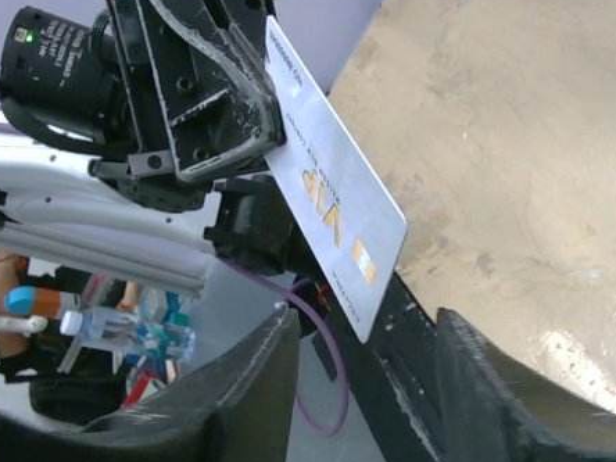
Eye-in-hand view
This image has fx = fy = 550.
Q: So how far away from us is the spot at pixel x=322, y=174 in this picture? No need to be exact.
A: 6 in from the camera.
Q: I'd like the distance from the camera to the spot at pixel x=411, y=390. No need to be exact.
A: Close to 18 in.
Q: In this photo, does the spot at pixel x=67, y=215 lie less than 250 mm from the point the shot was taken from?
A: no
